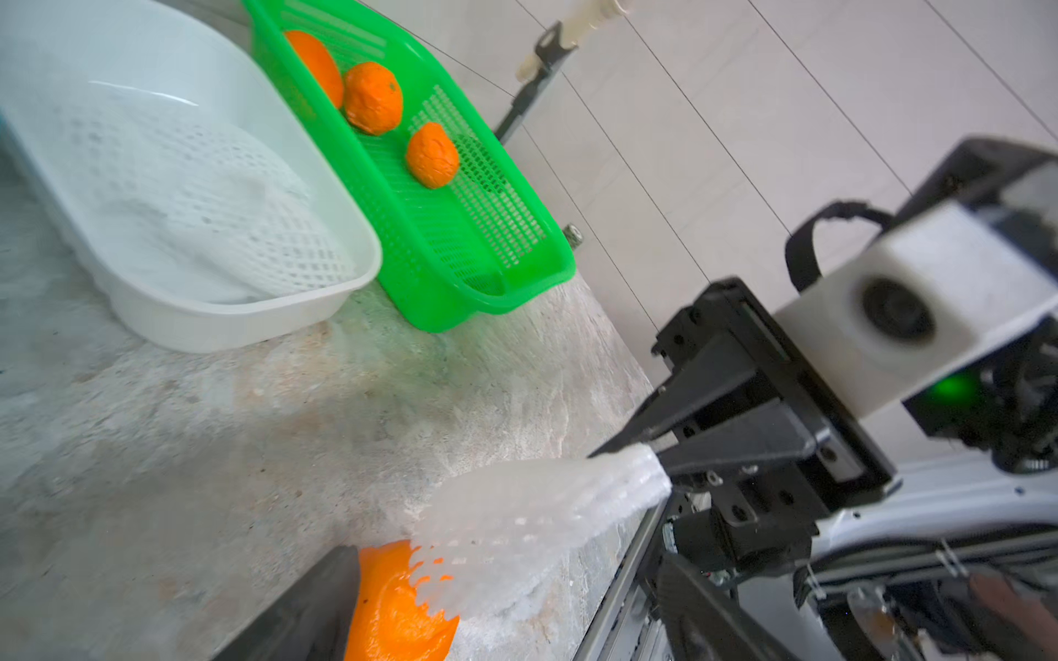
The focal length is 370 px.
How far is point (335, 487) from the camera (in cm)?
24.3
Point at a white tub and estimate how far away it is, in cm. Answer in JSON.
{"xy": [141, 47], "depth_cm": 27.5}
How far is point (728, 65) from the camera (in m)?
0.59
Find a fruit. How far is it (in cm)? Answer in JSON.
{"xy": [431, 157], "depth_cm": 44.9}
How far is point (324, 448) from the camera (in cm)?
25.1
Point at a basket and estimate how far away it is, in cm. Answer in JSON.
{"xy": [475, 249], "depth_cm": 49.6}
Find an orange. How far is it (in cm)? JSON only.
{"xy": [372, 104], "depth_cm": 41.9}
